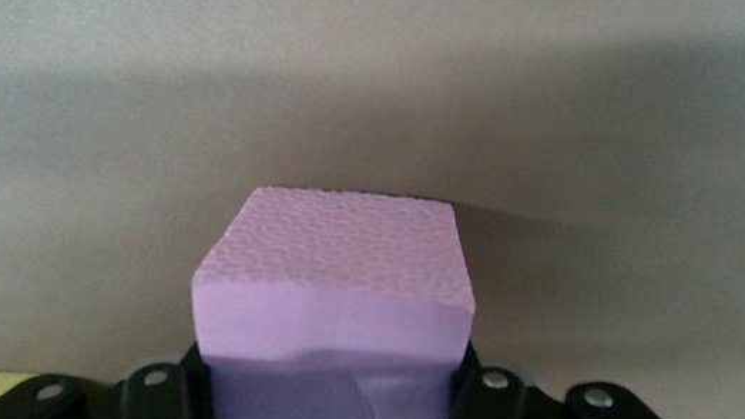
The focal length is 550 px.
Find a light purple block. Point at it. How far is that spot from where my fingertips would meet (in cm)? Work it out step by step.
Where the fingertips would meet: at (340, 345), depth ≈ 16.4 cm
Light purple block: at (334, 302), depth ≈ 11.3 cm
Ahead = object depth - fingertip depth = 11.3 - 16.4 = -5.1 cm
Right of the fingertips ≈ 0.2 cm
Down from the fingertips ≈ -2.8 cm
Straight-line distance = √(ahead² + right² + down²) = √((-5.1)² + 0.2² + (-2.8)²) = 5.8 cm
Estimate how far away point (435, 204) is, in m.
0.168
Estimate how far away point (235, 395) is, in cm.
11.9
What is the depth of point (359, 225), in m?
0.146
